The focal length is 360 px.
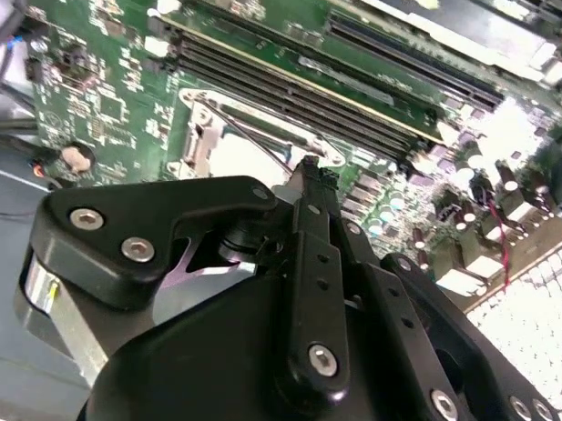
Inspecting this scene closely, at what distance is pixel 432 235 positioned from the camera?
0.235 metres

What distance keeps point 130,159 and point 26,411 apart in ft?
0.504

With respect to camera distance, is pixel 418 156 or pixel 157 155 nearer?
pixel 418 156

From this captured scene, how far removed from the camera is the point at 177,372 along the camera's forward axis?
57mm

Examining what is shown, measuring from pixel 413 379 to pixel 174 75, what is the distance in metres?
0.190

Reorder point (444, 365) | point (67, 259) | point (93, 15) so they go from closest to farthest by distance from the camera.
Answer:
point (67, 259) → point (444, 365) → point (93, 15)

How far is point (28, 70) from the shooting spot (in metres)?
0.210

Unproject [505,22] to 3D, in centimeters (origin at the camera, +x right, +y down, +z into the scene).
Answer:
(6.1, -5.1, 9.6)

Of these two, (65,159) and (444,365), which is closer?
(444,365)

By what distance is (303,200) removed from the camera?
12.4 cm

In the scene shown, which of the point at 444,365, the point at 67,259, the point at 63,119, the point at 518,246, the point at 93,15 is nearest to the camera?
the point at 67,259

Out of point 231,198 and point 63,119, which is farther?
point 63,119

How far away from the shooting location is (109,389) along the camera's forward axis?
5.2cm

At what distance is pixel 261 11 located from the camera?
6.66 inches

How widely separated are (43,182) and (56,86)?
0.088 metres

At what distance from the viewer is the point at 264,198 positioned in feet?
0.364

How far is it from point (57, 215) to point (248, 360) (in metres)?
0.046

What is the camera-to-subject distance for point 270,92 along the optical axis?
19.5cm

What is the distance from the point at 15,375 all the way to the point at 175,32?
19.8 centimetres

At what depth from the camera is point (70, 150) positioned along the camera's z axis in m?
0.243

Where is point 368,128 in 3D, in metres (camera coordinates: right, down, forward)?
(0.047, -0.044, 0.193)

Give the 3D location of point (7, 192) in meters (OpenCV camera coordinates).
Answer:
(-0.199, -0.013, 0.261)

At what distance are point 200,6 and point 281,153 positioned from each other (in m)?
0.085
